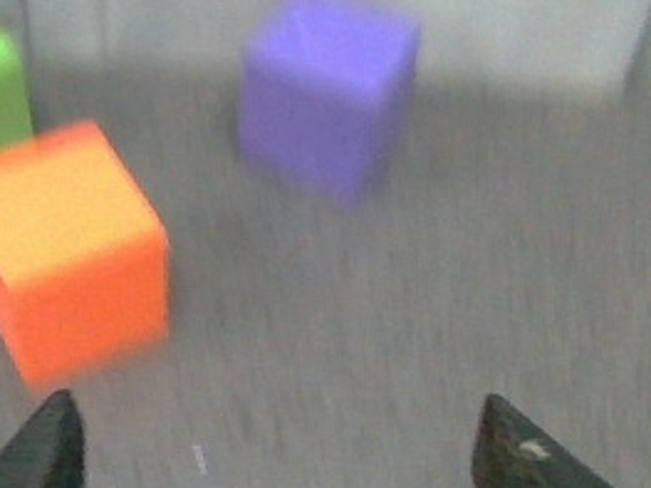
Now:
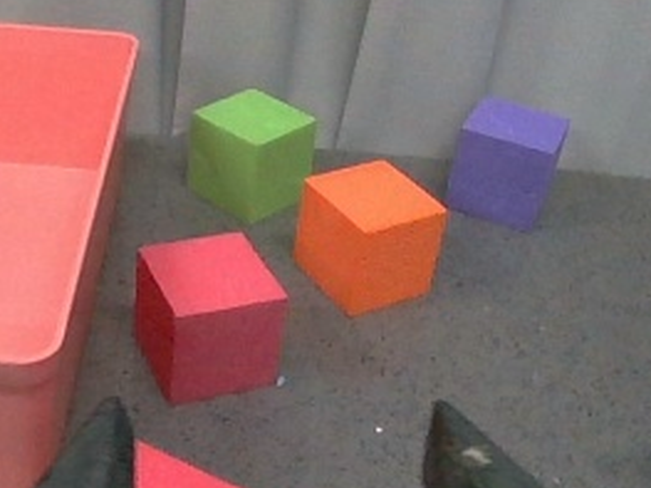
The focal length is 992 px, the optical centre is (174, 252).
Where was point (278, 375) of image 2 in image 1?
out of view
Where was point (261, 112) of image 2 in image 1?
out of view
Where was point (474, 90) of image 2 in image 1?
out of view
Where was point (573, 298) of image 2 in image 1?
[392, 330]
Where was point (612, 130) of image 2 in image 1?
[504, 26]
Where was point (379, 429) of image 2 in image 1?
out of view
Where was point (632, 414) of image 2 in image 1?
out of view
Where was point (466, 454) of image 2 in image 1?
on the gripper
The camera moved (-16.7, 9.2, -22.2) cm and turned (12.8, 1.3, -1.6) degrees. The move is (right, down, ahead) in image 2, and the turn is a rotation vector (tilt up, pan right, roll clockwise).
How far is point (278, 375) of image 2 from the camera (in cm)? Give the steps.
In image 1: out of view, so can't triangulate
Estimated depth ~ 52.7 cm
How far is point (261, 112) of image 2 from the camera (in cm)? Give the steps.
In image 1: out of view, so can't triangulate
Estimated depth ~ 65.3 cm
